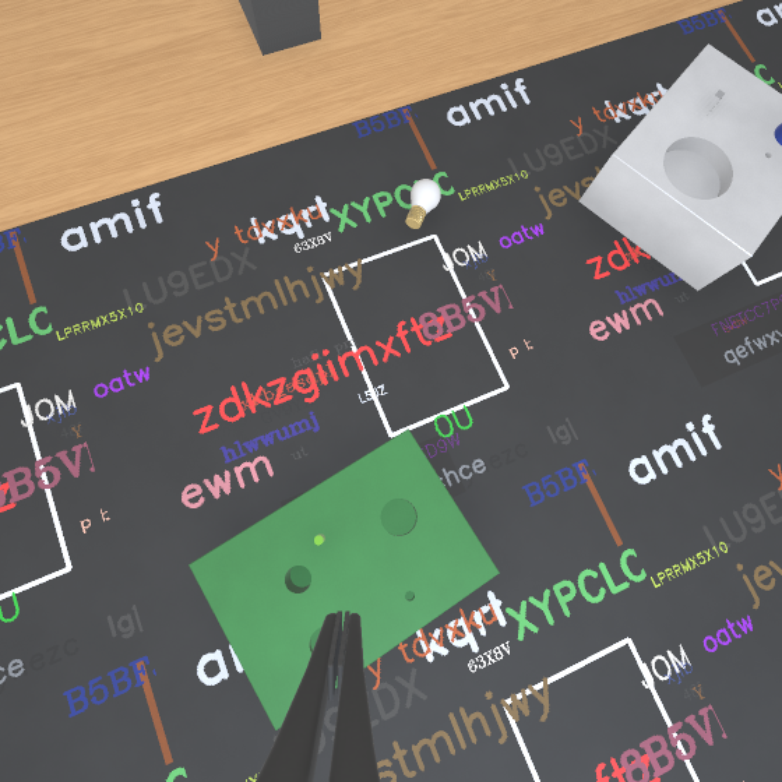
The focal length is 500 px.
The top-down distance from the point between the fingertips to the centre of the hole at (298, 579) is 0.030 meters.
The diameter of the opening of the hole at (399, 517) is 0.020 meters.
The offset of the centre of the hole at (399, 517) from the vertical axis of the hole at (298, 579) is 0.061 meters.
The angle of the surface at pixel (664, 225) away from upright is 0°.
